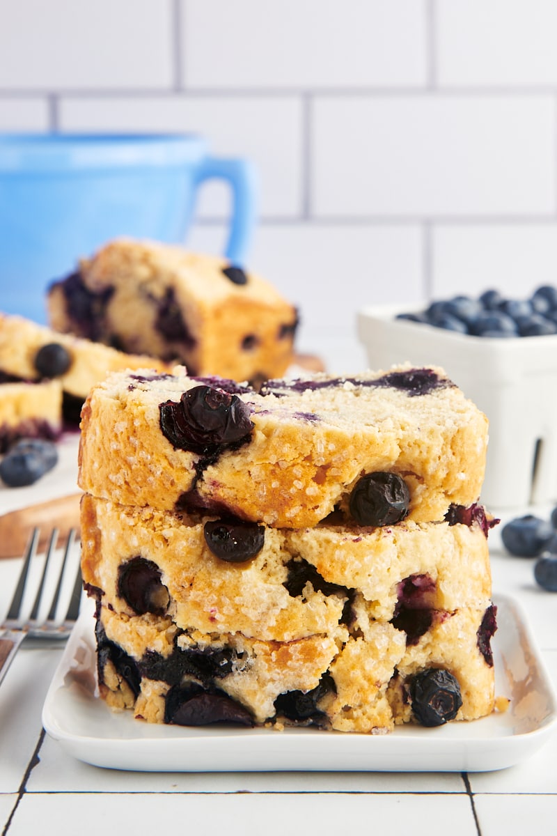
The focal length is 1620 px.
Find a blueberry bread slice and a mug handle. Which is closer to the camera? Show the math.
Blueberry bread slice: pixel (286, 447), depth ≈ 37.6 cm
Mug handle: pixel (239, 201), depth ≈ 77.6 cm
Depths: 37.6 < 77.6
Closer: blueberry bread slice
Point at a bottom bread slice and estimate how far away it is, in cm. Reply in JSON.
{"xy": [289, 618], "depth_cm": 38.0}
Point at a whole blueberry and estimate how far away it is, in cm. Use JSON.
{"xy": [205, 419], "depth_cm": 37.3}
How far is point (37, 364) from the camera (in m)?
0.648
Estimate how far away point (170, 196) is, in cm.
76.8
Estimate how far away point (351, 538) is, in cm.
37.7
